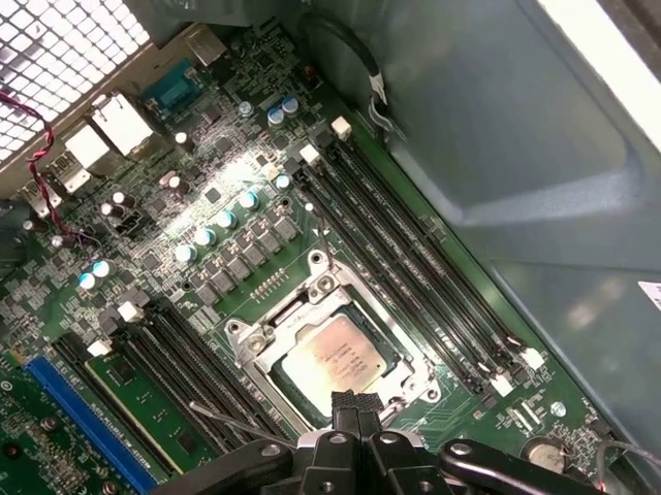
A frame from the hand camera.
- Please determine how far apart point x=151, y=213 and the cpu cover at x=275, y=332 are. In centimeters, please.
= 8.9
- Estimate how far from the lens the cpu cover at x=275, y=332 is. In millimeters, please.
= 207
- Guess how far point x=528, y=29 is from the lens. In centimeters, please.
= 8.9
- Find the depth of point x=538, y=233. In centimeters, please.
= 14.5
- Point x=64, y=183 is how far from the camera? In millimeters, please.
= 193
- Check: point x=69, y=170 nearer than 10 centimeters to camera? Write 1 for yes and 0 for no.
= 0
